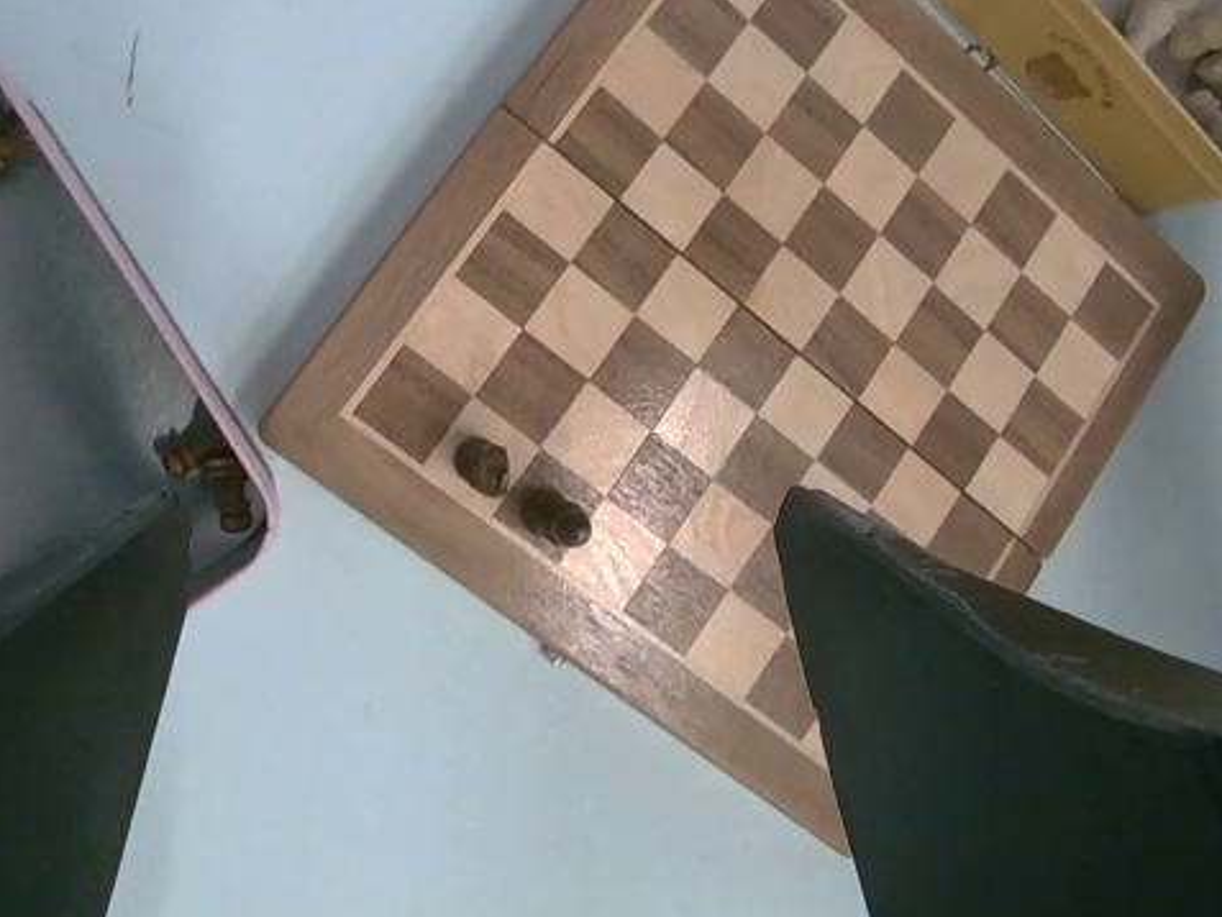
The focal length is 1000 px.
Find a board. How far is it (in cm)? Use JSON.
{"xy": [757, 249], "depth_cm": 37.2}
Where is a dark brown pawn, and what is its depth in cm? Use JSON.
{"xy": [552, 516], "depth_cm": 33.1}
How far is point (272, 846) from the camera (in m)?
0.36
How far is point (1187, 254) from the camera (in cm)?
45.0
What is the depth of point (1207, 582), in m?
0.46
